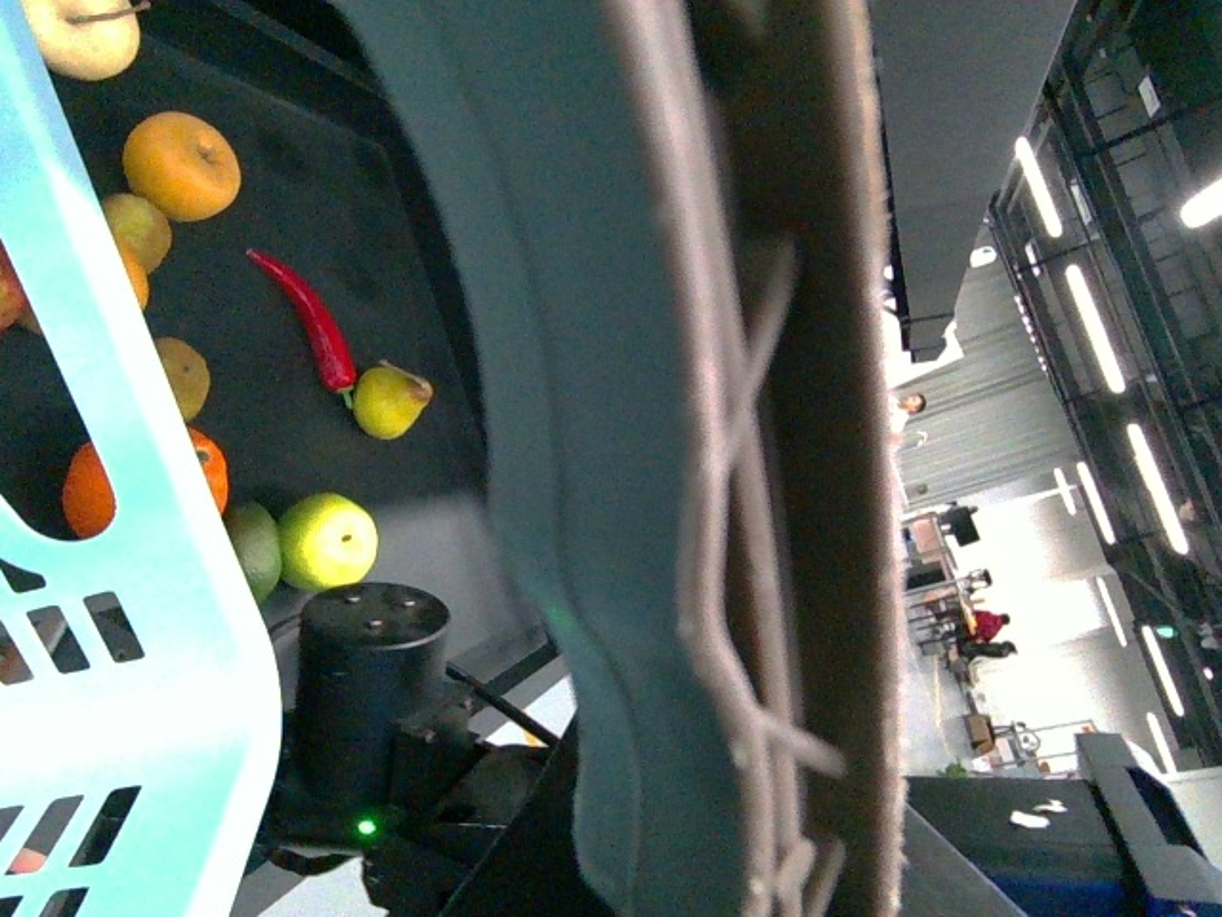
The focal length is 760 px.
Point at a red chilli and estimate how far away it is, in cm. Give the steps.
Position in the image: (337, 371)
Endpoints: (274, 258), (350, 388)
Size in pixels = √((350 − 274)² + (388 − 258)²) = 151 px
Actual size ≈ 13.6 cm
Depth = focal length × actual size ÷ size in pixels = 760 × 13.6 ÷ 151 = 68.5 cm
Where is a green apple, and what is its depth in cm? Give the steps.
Position in the image: (329, 535)
Endpoints: (281, 542), (377, 542)
Size in pixels = 377 − 281 = 96 px
Actual size ≈ 7.3 cm
Depth = focal length × actual size ÷ size in pixels = 760 × 7.3 ÷ 96 = 57.8 cm
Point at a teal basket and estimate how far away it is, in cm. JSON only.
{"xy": [149, 744], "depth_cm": 22.0}
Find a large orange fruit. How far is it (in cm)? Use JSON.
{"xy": [180, 163], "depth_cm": 57.2}
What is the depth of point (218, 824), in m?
0.20
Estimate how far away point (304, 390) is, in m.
0.70
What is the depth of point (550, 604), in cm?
6.5
